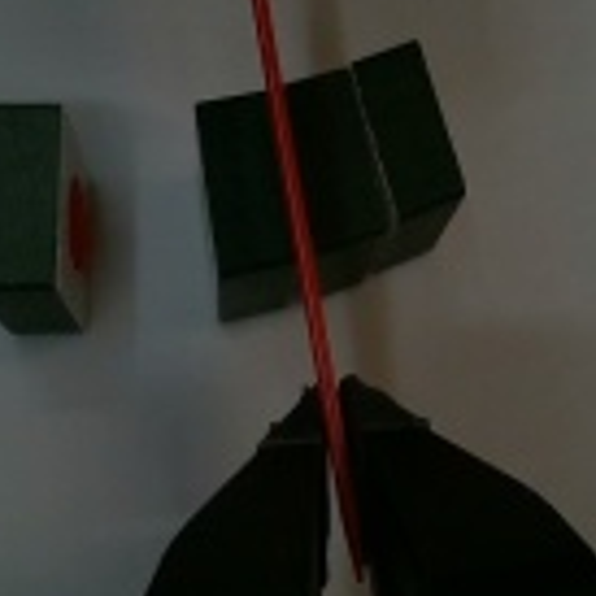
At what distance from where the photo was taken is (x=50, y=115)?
0.16m

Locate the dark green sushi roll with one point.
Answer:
[376, 163]

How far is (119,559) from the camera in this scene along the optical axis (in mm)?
170

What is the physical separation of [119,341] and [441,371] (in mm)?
88

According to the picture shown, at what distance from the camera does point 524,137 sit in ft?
0.67

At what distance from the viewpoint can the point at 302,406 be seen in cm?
12.4

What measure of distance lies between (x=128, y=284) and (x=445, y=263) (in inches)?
3.53

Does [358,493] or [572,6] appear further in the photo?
[572,6]

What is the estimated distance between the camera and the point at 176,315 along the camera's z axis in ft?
0.60

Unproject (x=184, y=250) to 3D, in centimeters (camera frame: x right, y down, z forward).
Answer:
(-3.1, -1.0, 18.9)

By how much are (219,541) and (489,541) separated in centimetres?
3.3

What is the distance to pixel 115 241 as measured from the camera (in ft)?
0.62

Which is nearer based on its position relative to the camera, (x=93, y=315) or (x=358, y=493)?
(x=358, y=493)

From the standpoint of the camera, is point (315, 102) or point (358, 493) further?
point (315, 102)

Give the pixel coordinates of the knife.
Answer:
(276, 97)

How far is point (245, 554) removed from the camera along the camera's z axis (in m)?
0.08

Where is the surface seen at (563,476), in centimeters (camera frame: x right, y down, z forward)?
(7.3, 3.7, 18.1)

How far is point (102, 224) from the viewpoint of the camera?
18.9 centimetres

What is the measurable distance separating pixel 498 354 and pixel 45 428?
123mm
